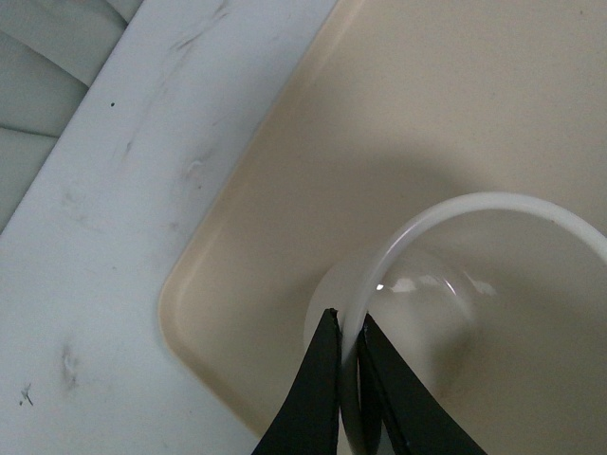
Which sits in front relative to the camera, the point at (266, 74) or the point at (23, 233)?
point at (266, 74)
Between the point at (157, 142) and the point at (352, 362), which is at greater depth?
point at (157, 142)
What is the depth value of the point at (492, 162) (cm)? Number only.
19.1
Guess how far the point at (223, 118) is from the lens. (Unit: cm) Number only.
24.7
